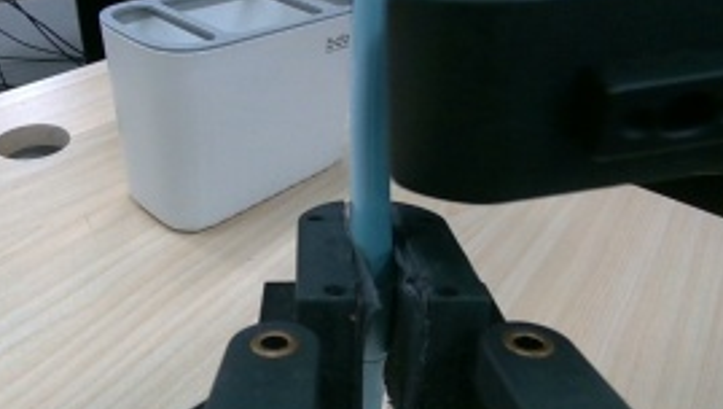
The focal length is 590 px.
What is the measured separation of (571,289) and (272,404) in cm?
29.8

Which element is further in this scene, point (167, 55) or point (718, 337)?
point (718, 337)

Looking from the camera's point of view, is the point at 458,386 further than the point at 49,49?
No

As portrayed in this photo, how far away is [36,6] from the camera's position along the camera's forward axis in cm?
182.6

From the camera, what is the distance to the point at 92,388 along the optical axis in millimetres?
241

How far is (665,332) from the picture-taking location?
319mm

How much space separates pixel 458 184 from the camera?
0.066 meters

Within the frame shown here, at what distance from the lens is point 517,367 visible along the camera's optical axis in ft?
0.268

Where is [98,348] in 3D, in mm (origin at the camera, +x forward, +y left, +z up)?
(258, 121, -66)

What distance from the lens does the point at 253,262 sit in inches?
12.59

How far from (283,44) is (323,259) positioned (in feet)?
0.725

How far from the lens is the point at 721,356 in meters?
0.310

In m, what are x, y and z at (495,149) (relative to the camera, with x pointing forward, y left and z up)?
(0.063, -0.014, 0.006)

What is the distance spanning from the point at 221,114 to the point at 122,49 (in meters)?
0.057

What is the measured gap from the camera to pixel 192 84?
0.275 m

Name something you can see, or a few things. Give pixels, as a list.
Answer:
- toothbrush [374,76]

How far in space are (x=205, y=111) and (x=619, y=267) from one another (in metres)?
0.257

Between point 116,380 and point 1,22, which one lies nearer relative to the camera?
point 116,380
